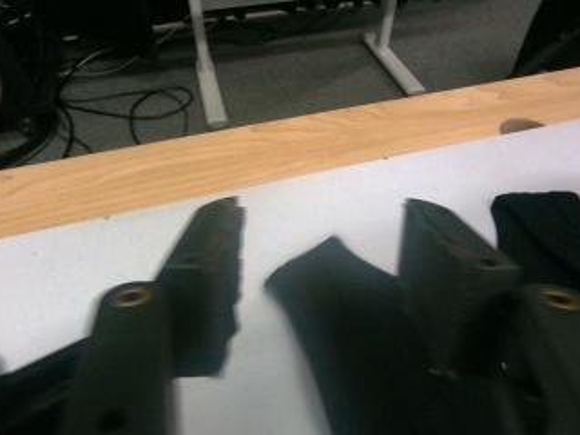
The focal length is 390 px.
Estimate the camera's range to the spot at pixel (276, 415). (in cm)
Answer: about 17.7 centimeters
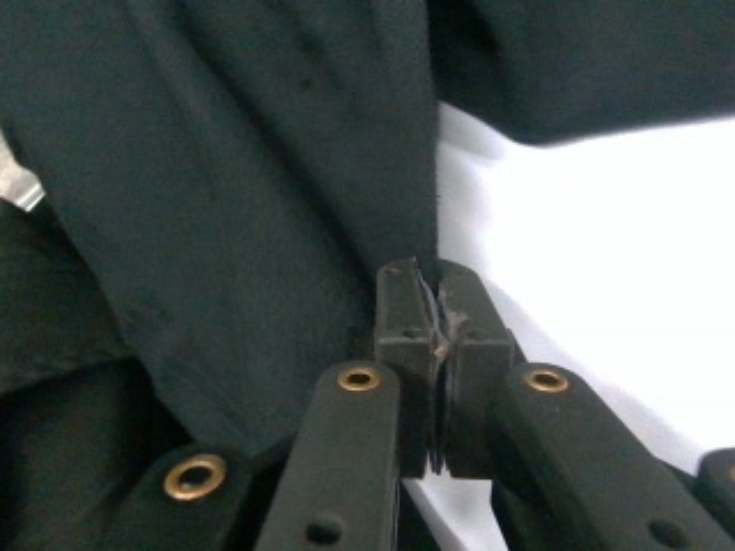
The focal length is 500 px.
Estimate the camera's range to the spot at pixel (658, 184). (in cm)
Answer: about 13.5 centimeters
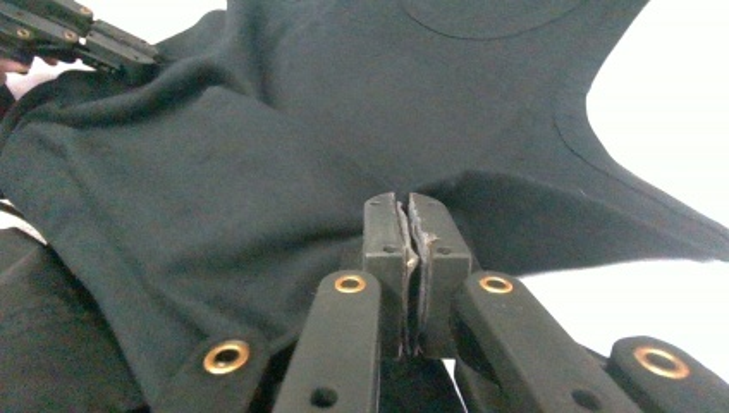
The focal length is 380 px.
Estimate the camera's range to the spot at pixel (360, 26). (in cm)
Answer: about 26.9 centimeters
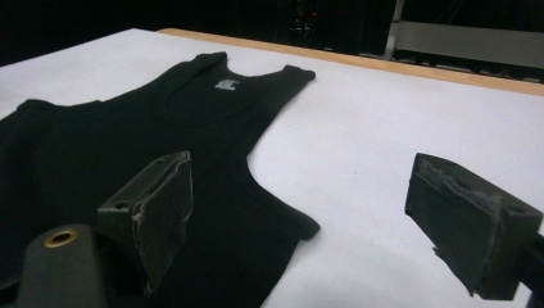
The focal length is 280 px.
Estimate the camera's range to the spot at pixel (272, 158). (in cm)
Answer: about 25.8 centimeters
